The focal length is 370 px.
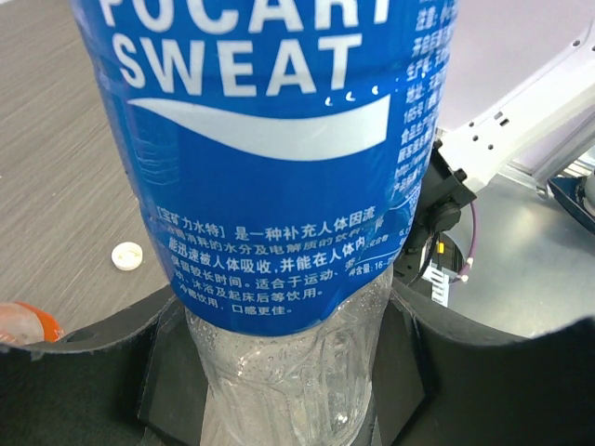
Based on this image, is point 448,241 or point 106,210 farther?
point 448,241

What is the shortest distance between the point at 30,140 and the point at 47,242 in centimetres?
16.4

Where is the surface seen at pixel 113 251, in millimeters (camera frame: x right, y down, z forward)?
(-204, 29, 401)

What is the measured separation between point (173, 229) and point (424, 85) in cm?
5.2

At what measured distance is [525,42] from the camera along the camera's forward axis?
0.569 meters

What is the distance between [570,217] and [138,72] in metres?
0.805

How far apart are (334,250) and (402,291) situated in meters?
0.048

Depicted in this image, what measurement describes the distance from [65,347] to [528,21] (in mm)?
704

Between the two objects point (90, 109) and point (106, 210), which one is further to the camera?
point (90, 109)

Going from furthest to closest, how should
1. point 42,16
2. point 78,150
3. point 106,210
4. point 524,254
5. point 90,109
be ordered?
point 42,16 → point 524,254 → point 90,109 → point 78,150 → point 106,210

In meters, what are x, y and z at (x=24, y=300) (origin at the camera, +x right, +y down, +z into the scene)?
(-0.267, 0.074, 0.352)

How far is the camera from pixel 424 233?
0.464 meters

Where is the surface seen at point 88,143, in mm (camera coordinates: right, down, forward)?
(-281, -109, 485)

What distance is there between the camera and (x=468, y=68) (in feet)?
2.054

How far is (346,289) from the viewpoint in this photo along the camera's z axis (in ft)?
0.260

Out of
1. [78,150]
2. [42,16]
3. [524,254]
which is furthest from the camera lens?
[42,16]

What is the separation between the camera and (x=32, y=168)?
1.446 feet

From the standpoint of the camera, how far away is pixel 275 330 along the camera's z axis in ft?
0.264

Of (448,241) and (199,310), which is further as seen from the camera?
(448,241)

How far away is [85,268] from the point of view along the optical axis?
1.269ft

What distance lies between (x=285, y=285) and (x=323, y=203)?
0.065 feet

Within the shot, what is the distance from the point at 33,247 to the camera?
1.263 ft

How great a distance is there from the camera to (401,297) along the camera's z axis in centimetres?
10.3
